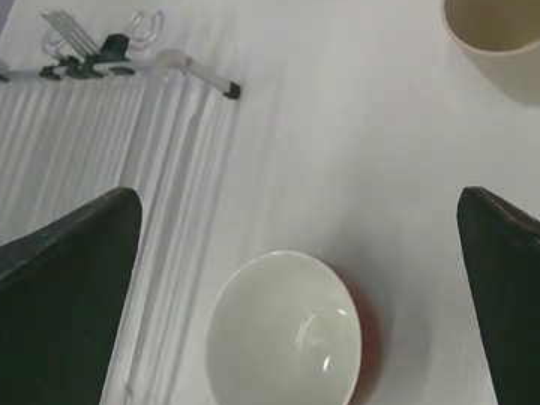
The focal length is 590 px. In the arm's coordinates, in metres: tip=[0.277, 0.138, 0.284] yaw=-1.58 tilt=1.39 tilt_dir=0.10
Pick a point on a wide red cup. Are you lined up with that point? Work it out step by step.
Wide red cup: at (293, 330)
Going straight down, the gripper lands at: (517, 332)
Gap right in the picture ≈ -0.150 m
Gap up in the picture ≈ 0.009 m
Picture right, in the arm's axes = (cos(yaw), sin(yaw)) = (cos(-1.58), sin(-1.58)) = (-0.009, -1.000)
Picture up, in the arm's axes = (-sin(yaw), cos(yaw)) = (1.000, -0.009)
Move = gap right * picture right + gap up * picture up = -0.150 * (-0.009, -1.000) + 0.009 * (1.000, -0.009) = (0.010, 0.150) m
Goal = tip + move = (0.277, 0.138) + (0.010, 0.150) = (0.287, 0.288) m
Length of the move = sqrt(0.010^2 + 0.150^2) = 0.150 m
Lined up (within 0.02 m)? 0.150 >= 0.02, so no
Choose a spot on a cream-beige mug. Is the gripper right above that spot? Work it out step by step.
Cream-beige mug: at (513, 0)
Going straight down, the gripper lands at: (517, 332)
Gap right in the picture ≈ 0.041 m
Gap up in the picture ≈ 0.193 m
Picture right, in the arm's axes = (cos(yaw), sin(yaw)) = (cos(-1.58), sin(-1.58)) = (-0.009, -1.000)
Picture up, in the arm's axes = (-sin(yaw), cos(yaw)) = (1.000, -0.009)
Move = gap right * picture right + gap up * picture up = 0.041 * (-0.009, -1.000) + 0.193 * (1.000, -0.009) = (0.193, -0.043) m
Goal = tip + move = (0.277, 0.138) + (0.193, -0.043) = (0.470, 0.095) m
Length of the move = sqrt(0.193^2 + (-0.043)^2) = 0.198 m
Lined up (within 0.02 m)? 0.198 >= 0.02, so no
